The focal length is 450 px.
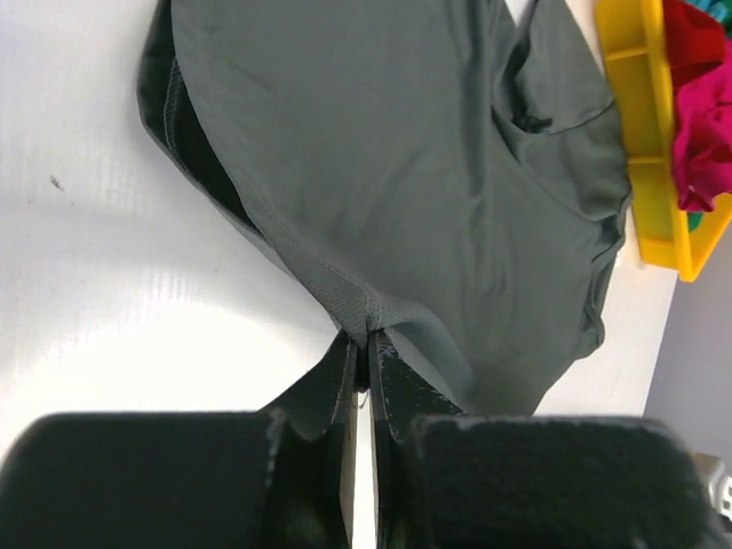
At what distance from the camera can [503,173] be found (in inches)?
15.35

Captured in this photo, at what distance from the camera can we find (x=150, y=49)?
21.8cm

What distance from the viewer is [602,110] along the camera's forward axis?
46.3cm

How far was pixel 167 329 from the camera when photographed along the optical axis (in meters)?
0.251

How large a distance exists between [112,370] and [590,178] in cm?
46.1

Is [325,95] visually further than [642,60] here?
No

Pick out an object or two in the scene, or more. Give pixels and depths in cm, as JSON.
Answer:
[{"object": "shirt", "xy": [435, 172], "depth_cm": 34.4}, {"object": "tray", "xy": [641, 127], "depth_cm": 47.6}]

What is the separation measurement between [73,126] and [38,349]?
4.28 inches

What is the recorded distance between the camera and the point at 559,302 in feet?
1.552

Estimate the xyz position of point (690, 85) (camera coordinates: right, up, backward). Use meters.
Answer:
(0.307, 0.187, -0.423)

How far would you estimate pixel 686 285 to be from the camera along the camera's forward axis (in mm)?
713

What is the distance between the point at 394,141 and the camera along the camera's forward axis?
1.044 feet

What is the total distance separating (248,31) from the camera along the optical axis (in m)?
0.248

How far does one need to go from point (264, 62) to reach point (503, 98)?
211mm

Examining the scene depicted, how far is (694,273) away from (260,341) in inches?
22.38

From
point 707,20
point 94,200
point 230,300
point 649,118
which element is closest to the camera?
point 94,200

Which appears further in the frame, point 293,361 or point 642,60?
point 642,60

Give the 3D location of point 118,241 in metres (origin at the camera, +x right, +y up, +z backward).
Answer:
(-0.128, 0.020, -0.229)
